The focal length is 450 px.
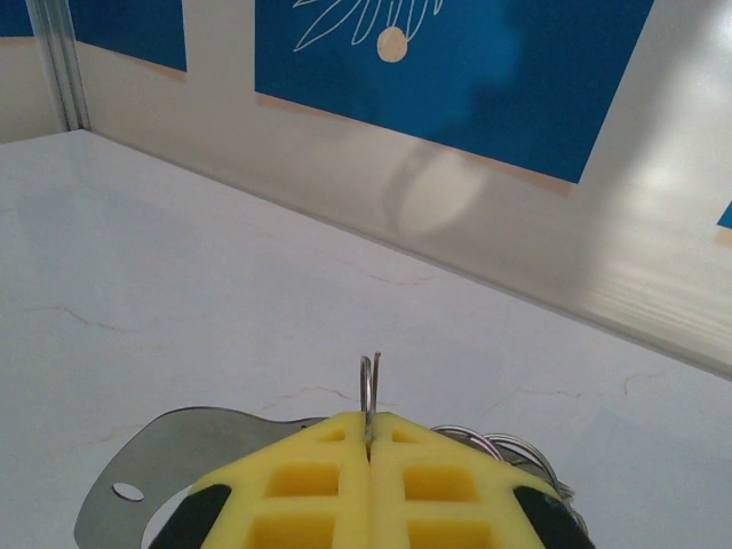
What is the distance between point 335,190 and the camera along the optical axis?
1.955ft

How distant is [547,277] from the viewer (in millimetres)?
506

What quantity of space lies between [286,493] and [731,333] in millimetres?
525

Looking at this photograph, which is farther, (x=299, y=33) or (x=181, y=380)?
(x=299, y=33)

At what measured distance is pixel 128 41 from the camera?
26.13 inches

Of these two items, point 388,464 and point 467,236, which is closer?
point 388,464

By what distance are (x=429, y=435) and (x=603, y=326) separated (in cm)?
47.8

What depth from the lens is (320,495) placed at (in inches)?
2.86

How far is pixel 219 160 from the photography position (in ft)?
2.218

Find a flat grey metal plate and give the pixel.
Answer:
(149, 469)

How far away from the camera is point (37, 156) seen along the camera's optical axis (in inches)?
25.22

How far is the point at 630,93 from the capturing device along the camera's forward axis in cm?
39.7

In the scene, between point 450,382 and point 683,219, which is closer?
point 450,382

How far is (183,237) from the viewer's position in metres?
0.509

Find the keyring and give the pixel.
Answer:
[370,383]

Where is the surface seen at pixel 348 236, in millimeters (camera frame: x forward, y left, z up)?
(556, 19, 47)

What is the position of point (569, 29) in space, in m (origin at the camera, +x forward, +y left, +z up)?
(0.399, -0.184, 0.220)

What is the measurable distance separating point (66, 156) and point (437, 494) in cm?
76.3

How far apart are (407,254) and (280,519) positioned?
0.530 metres
